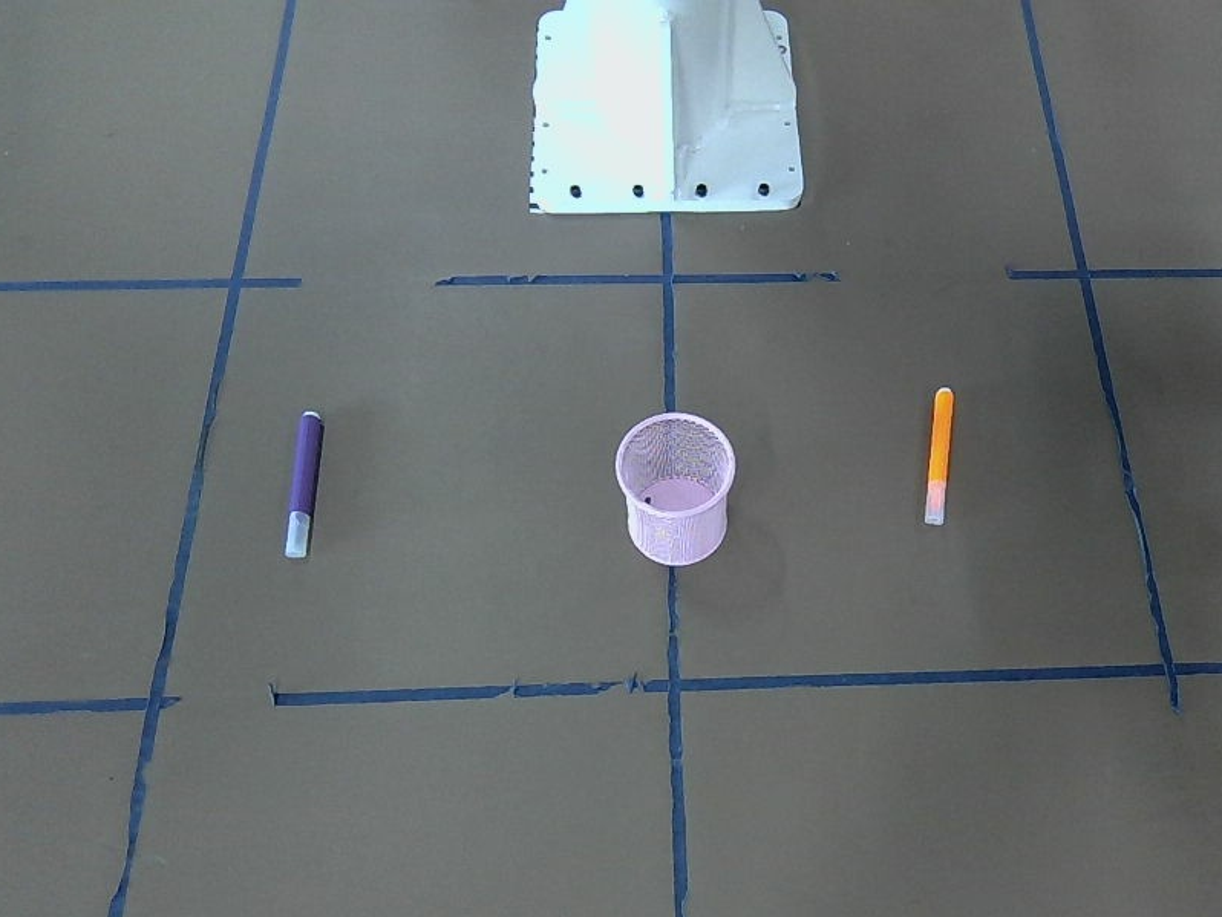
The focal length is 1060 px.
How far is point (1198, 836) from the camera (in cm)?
80.6
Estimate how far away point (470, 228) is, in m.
1.01
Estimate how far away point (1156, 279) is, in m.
1.02
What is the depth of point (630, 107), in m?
1.01
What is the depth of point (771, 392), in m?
0.95
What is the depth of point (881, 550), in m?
0.89
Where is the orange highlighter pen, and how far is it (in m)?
(941, 456), 0.921 m
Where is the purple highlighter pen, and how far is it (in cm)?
(310, 440), 90.0 cm
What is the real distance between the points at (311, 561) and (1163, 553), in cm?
71.3
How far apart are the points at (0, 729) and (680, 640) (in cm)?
51.6
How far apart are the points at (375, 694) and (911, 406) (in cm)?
51.7
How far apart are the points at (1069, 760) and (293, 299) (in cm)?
78.8
